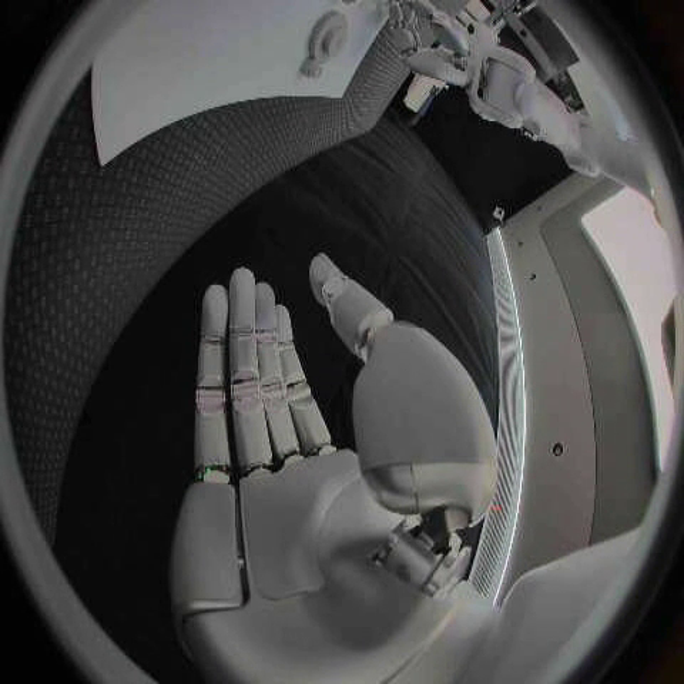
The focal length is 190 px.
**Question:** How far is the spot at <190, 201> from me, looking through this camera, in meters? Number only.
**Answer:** 0.142

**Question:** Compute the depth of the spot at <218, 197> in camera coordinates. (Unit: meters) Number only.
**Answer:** 0.180

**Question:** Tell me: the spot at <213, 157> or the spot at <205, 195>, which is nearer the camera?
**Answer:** spot at <213, 157>

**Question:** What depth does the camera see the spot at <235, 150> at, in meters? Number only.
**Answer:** 0.153

